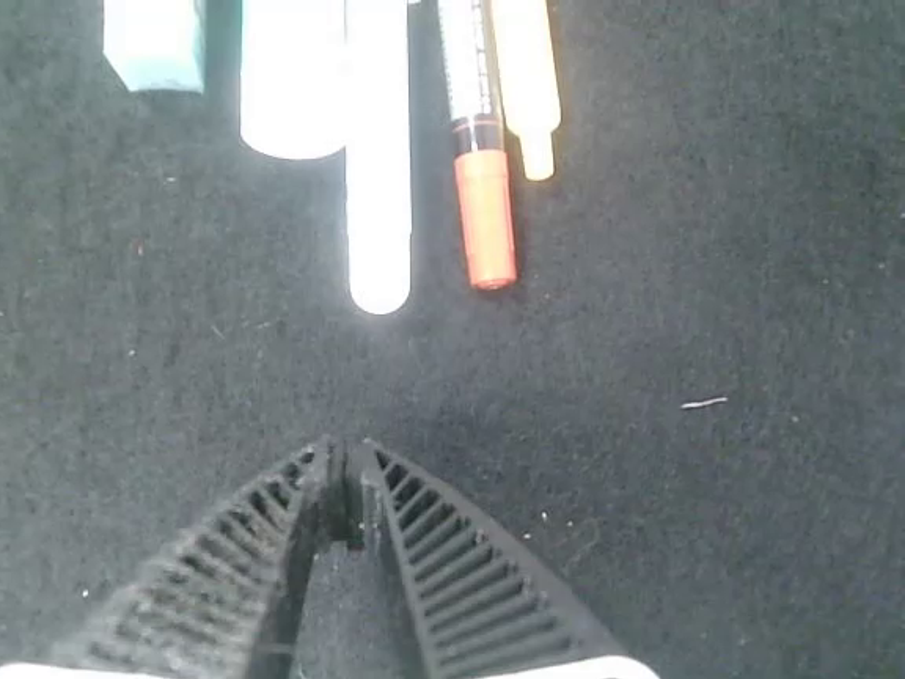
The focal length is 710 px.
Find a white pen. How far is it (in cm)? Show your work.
Position in the image: (379, 189)
Edges: (346, 157), (409, 157)
Span in the image = 409 − 346 = 63 px
Real span ≈ 1.1 cm
Depth = focal length × real span / span in the image = 710 × 1.1 / 63 = 12.4 cm
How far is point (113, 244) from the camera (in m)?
0.143
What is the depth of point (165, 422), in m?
0.141
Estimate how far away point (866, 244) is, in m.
0.144
